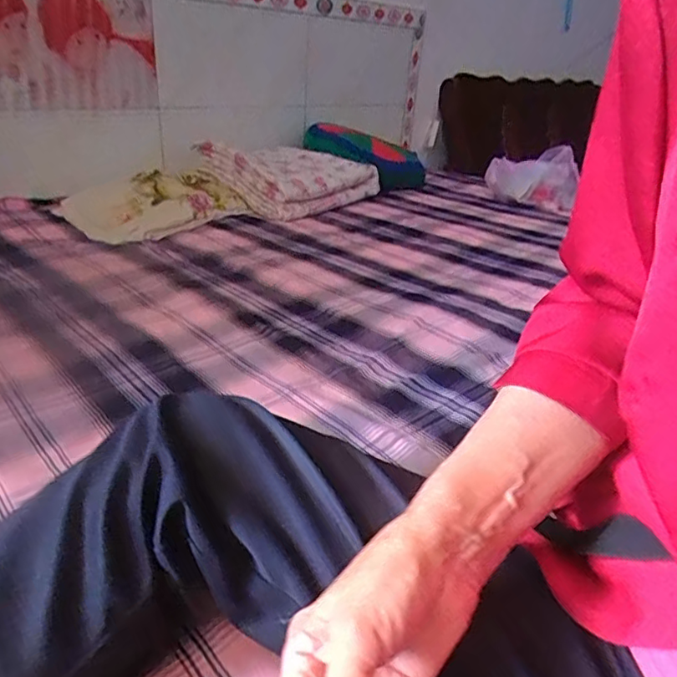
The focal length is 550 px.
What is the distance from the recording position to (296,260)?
1.160m

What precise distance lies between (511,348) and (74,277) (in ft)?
2.708

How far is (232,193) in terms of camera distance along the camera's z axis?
152.8cm

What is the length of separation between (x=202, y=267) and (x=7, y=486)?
2.240 ft

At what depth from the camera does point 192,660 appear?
0.394 metres

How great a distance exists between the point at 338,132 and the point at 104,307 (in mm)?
1185

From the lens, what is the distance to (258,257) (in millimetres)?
1163

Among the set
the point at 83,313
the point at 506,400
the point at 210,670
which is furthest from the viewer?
the point at 83,313

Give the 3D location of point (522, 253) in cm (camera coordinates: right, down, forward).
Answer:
(43.5, -20.0, 129.3)

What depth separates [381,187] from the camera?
1.674m

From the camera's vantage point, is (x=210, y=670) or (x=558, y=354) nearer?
(x=558, y=354)

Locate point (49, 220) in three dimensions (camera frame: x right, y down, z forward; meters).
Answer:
(-0.715, -0.293, 1.355)

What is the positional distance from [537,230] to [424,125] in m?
0.939

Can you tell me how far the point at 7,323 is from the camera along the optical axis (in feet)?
2.800

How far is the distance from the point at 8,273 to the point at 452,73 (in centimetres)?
191.7

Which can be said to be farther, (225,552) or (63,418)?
(63,418)

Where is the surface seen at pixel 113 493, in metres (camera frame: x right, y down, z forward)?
(-0.143, 0.099, 0.348)

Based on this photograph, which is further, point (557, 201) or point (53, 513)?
point (557, 201)

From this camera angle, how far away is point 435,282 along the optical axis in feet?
3.614

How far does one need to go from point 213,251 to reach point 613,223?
1.035 meters

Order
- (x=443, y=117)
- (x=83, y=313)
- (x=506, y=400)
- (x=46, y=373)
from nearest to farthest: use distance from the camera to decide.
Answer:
(x=506, y=400) → (x=46, y=373) → (x=83, y=313) → (x=443, y=117)

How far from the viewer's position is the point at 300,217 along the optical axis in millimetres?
1484

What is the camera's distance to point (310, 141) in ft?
6.013
